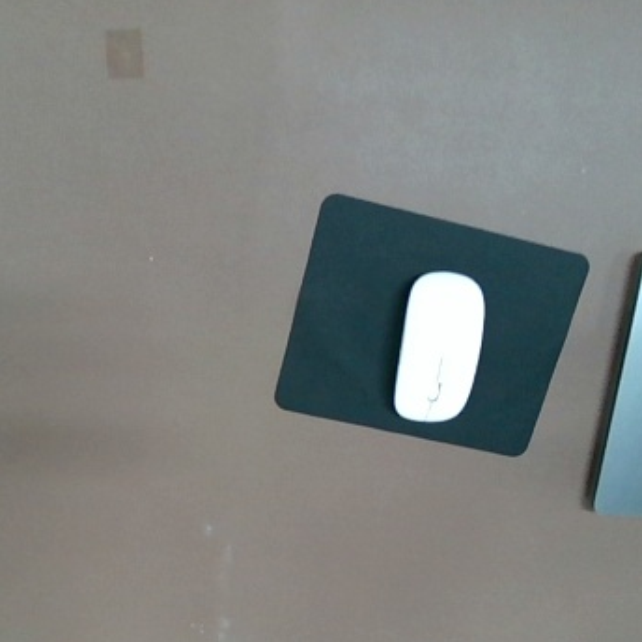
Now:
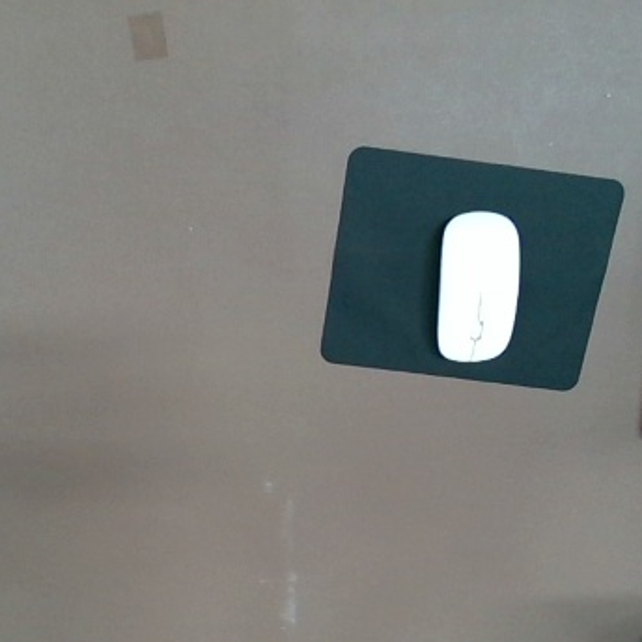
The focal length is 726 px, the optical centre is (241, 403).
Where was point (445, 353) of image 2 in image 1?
[400, 411]
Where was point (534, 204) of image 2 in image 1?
[502, 270]
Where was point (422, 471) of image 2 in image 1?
[366, 525]
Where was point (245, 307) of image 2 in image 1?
[201, 345]
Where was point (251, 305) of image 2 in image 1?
[207, 343]
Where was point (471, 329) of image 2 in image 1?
[428, 389]
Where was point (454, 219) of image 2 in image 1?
[422, 277]
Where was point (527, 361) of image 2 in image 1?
[480, 425]
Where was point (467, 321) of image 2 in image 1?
[425, 382]
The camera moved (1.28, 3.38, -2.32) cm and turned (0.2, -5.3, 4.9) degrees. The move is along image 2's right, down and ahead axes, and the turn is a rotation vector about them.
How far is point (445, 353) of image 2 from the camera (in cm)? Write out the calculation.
In image 1: (400, 411)
Lens distortion: small
With the camera's turn undone = (400, 411) rotated by (-0.2, 5.3, -4.9) degrees = (472, 397)
Parallax in y = 397 - 353 = 44 px
Pixels from centre = 397 - 403 = -6 px
Depth = (focal length × move down - pixels from centre × move ahead) / parallax = (726 × 3.38 - (-6) × (-2.32)) / 44 = (2453.88 - 13.92) / 44 = 2439.96 / 44 = 55.5 cm
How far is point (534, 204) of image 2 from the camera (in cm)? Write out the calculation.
In image 1: (502, 270)
Lens distortion: small
With the camera's turn undone = (502, 270) rotated by (-0.2, 5.3, -4.9) degrees = (567, 242)
Parallax in y = 242 - 204 = 38 px
Pixels from centre = 242 - 403 = -161 px
Depth = (focal length × move down - pixels from centre × move ahead) / parallax = (726 × 3.38 - (-161) × (-2.32)) / 38 = (2453.88 - 373.52) / 38 = 2080.36 / 38 = 54.7 cm
